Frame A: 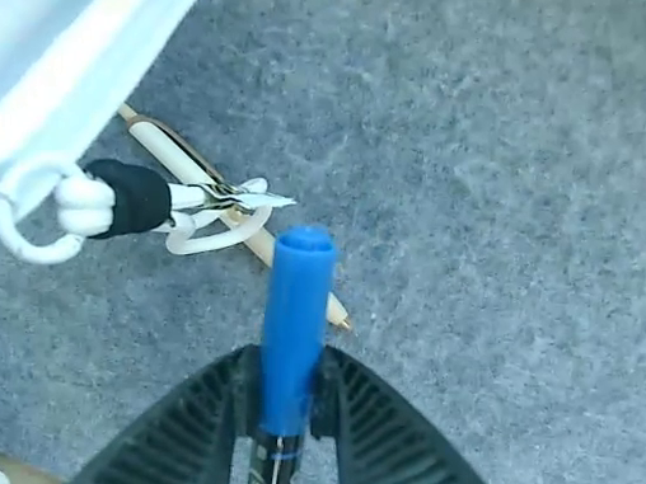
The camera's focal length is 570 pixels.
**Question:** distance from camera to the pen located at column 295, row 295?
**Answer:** 11.9 centimeters

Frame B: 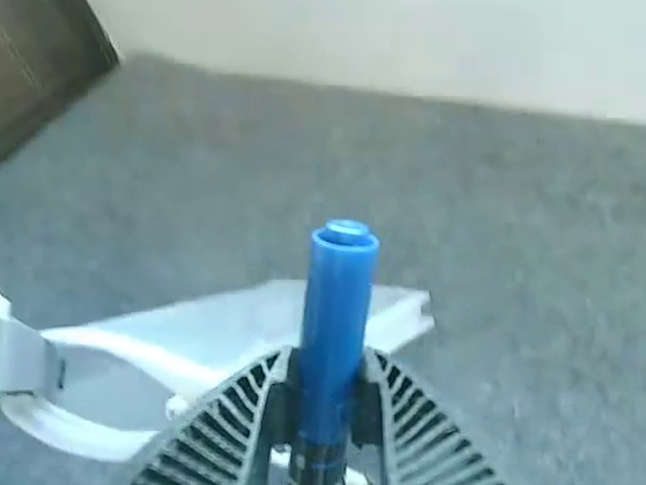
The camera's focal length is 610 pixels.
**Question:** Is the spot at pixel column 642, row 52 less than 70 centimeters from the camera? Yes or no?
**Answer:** yes

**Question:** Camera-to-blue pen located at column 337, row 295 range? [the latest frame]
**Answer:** 11.8 centimeters

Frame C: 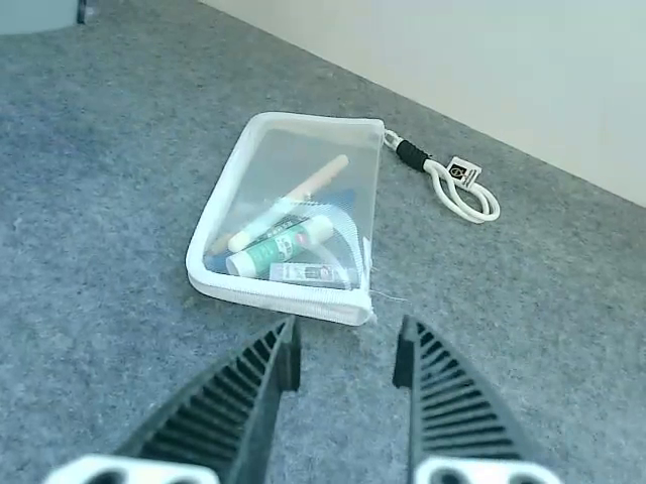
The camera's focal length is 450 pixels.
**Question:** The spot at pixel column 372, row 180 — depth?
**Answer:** 41.6 centimeters

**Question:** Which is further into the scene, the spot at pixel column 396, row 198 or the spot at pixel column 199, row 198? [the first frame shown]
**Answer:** the spot at pixel column 396, row 198

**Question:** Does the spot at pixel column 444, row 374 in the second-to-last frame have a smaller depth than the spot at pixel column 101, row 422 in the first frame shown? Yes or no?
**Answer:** no

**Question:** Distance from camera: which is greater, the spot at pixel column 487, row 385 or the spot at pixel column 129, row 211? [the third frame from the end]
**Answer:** the spot at pixel column 487, row 385

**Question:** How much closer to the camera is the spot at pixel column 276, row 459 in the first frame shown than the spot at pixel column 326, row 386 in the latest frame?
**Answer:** 15.0 centimeters

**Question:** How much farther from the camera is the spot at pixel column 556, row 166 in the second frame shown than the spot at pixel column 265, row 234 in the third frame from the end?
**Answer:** 19.9 centimeters

